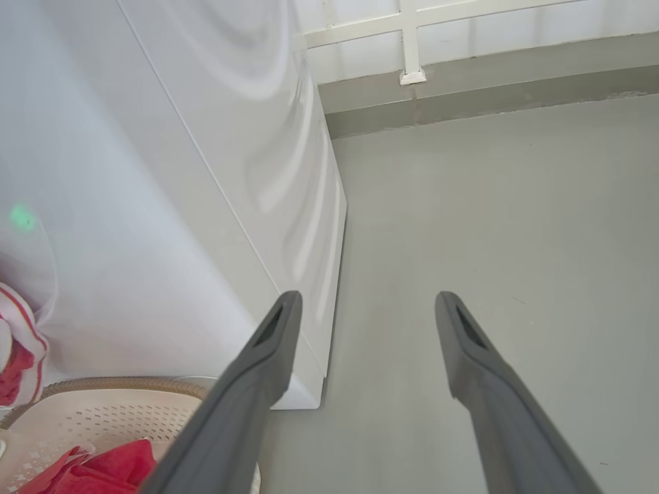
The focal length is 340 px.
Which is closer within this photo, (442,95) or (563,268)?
(563,268)

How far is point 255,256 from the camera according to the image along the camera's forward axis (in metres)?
0.307

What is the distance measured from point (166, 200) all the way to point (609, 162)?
826 millimetres

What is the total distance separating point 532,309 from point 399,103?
65.1cm

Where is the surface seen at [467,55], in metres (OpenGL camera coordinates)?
(0.436, 0.603, -1.015)

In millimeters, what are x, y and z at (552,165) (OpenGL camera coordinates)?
(486, 179, -691)

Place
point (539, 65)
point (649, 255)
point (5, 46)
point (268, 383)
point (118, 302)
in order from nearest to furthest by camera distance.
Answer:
1. point (268, 383)
2. point (5, 46)
3. point (118, 302)
4. point (649, 255)
5. point (539, 65)

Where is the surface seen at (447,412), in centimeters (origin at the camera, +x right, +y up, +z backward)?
(14.7, -20.5, -40.4)

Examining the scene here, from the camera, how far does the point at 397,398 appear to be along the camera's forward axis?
434 millimetres

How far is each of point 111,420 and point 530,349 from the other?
53.3 centimetres

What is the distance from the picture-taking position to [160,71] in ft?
0.675

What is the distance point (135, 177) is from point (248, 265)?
12.0 cm

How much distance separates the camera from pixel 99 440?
43.3 centimetres

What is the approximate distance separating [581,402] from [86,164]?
516 millimetres

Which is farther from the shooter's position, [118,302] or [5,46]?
[118,302]

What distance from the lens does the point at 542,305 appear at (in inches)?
18.51

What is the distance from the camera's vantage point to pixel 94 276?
0.258m

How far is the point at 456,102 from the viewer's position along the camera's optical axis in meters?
0.887

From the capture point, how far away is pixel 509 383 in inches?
2.71

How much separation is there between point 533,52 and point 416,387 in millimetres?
1058

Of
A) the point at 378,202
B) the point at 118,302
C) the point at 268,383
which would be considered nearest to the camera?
the point at 268,383

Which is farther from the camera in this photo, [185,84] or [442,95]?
[442,95]

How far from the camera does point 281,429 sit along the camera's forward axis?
446 mm
